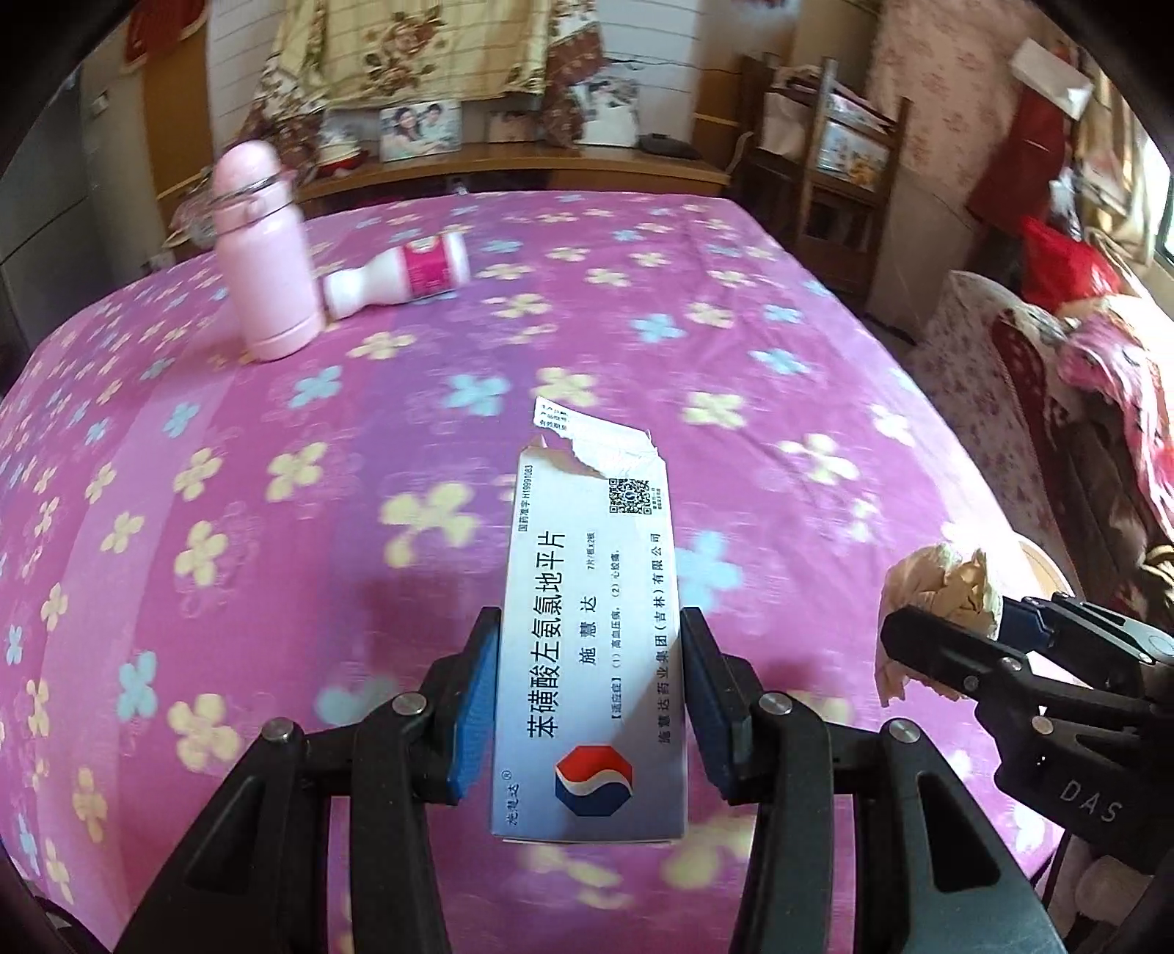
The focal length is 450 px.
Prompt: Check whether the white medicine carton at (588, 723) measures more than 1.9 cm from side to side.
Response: yes

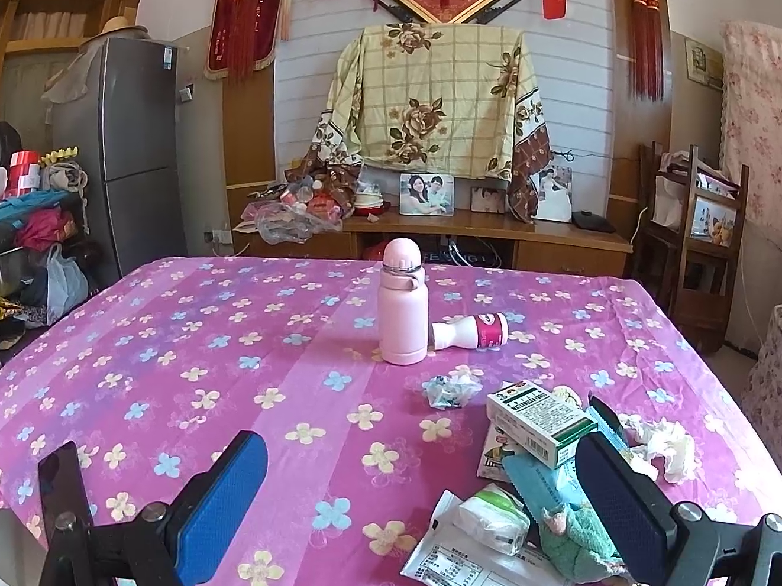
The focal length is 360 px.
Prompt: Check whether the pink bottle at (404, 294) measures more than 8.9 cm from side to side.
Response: no

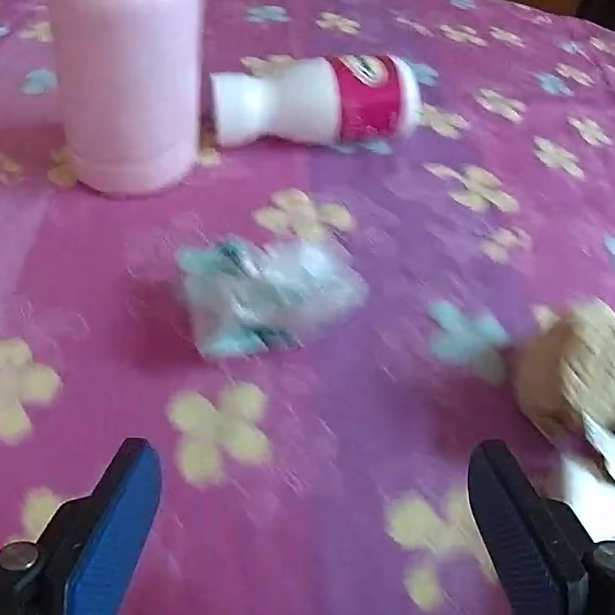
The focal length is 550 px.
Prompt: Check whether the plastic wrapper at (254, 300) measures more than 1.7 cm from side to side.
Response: yes

